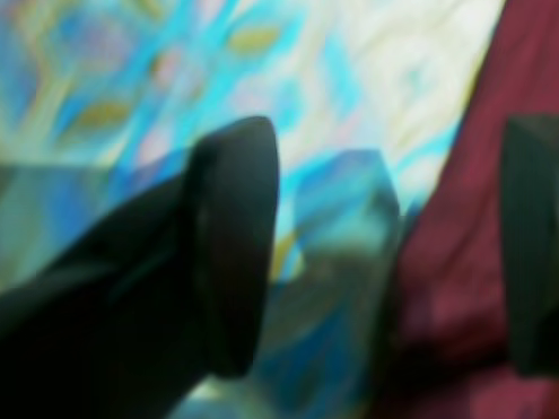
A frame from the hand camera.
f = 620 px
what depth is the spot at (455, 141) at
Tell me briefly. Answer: The spot at (455, 141) appears at a camera distance of 6.8 in.
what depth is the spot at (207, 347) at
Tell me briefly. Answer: The spot at (207, 347) appears at a camera distance of 3.9 in.
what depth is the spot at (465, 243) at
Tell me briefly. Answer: The spot at (465, 243) appears at a camera distance of 6.9 in.
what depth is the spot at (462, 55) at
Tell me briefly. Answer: The spot at (462, 55) appears at a camera distance of 6.8 in.
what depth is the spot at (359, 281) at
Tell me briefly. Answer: The spot at (359, 281) appears at a camera distance of 6.9 in.
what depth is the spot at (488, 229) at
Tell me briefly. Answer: The spot at (488, 229) appears at a camera distance of 6.8 in.
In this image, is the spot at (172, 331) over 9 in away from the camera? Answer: no
